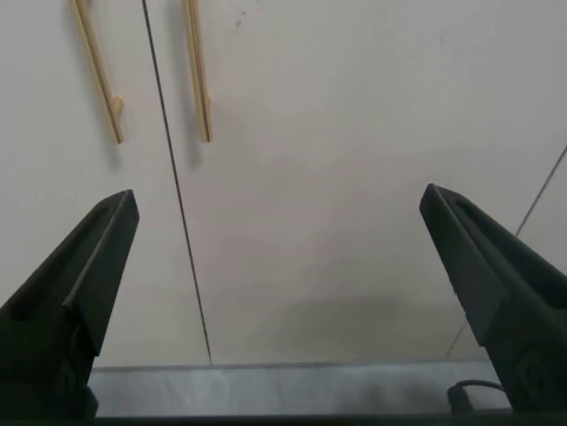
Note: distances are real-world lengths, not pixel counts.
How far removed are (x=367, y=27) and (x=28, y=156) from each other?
1.066ft

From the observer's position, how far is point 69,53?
0.964ft

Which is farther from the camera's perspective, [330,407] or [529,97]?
[330,407]

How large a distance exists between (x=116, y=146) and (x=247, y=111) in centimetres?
12.8

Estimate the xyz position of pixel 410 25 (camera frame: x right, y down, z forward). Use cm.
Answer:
(10.0, -14.8, 31.5)

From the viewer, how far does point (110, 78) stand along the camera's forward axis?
0.31 metres

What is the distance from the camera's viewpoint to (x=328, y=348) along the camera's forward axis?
64.4 cm

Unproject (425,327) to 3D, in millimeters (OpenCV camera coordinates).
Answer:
(222, 179, 621)

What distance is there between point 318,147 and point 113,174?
0.20 meters

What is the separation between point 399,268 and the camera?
1.699 ft

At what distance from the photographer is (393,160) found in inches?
15.81

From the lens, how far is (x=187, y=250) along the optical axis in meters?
0.46

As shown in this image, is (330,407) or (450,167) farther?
(330,407)

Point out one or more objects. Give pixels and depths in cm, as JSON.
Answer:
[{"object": "cabinet doors", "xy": [288, 141], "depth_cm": 37.3}]

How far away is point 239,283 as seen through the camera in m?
0.51

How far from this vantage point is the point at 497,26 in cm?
32.4

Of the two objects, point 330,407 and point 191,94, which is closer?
point 191,94

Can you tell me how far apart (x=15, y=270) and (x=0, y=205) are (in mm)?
108
